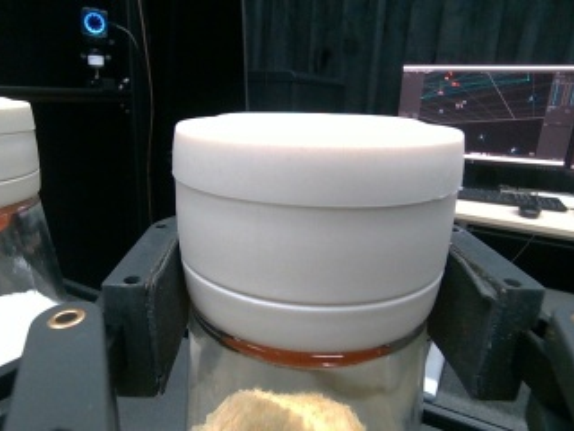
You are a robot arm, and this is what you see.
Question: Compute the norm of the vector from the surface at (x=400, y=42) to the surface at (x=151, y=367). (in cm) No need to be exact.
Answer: Approximately 234 centimeters

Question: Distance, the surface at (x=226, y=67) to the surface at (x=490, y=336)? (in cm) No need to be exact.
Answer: Approximately 113 centimeters

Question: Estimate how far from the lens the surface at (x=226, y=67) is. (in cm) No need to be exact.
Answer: Approximately 110 centimeters

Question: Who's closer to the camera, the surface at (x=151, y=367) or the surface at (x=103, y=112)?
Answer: The surface at (x=151, y=367)

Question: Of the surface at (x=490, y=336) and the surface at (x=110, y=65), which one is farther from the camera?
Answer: The surface at (x=110, y=65)

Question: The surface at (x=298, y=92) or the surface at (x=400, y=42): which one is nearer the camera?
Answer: The surface at (x=298, y=92)

